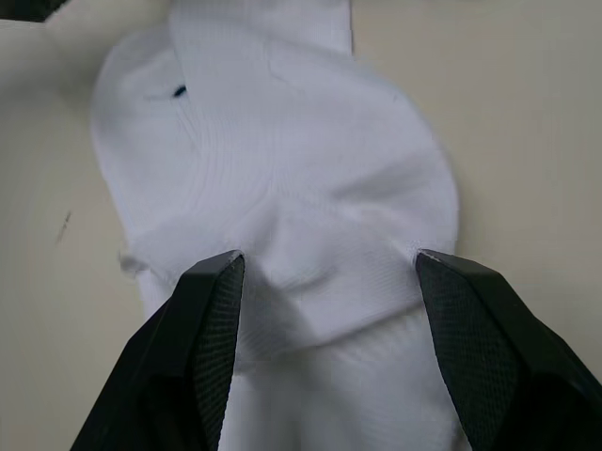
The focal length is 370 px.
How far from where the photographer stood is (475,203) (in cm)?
10.8

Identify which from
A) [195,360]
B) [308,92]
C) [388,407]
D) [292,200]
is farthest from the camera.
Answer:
[308,92]

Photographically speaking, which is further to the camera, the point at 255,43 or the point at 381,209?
the point at 255,43

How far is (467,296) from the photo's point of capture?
72 millimetres

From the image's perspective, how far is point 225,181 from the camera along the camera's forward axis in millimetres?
131

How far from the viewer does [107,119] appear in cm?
17.9

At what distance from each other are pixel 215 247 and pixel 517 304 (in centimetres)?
8.2

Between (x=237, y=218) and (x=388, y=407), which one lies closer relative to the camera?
(x=388, y=407)

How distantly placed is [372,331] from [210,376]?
0.05 metres

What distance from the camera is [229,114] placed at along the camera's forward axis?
0.490ft

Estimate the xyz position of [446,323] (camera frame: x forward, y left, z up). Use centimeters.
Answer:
(8.1, -3.3, -2.2)

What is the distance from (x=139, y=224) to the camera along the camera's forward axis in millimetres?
140

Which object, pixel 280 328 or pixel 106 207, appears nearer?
pixel 280 328

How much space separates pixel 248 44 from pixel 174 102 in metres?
0.04

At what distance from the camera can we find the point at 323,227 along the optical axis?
10.7cm

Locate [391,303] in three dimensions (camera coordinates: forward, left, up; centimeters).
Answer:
(9.8, -2.4, -2.1)

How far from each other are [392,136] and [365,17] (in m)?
0.09

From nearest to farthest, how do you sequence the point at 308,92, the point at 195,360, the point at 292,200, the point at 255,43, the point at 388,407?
the point at 195,360 → the point at 388,407 → the point at 292,200 → the point at 308,92 → the point at 255,43

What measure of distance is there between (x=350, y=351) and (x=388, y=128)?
0.07m

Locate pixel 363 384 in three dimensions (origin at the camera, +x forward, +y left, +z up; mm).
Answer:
(93, -16, -41)

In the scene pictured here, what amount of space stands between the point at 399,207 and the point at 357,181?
0.01 m

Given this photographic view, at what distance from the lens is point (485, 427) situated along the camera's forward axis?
6.7cm

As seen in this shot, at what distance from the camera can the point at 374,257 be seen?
0.10m
